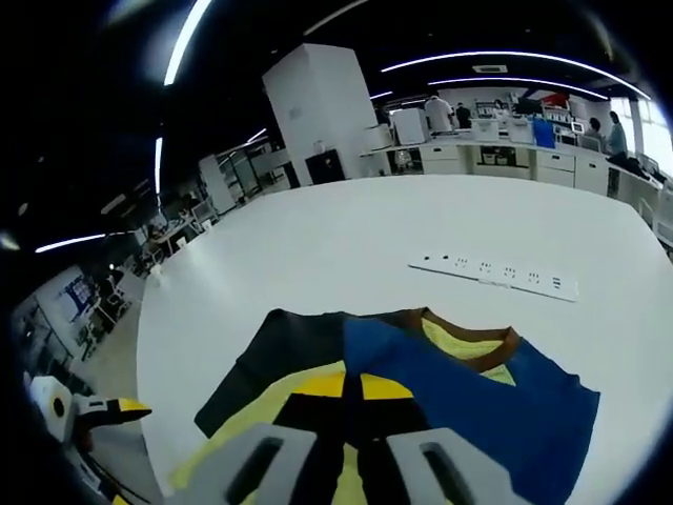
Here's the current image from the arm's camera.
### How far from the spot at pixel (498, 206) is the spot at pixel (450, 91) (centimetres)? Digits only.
607.2

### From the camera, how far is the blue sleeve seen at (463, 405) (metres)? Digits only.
0.144

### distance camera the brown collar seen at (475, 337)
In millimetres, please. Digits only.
213

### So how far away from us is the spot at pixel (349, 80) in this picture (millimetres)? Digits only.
2356

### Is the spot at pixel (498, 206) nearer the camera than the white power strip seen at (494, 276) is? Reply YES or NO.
NO

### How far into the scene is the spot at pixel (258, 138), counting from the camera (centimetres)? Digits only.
496.2

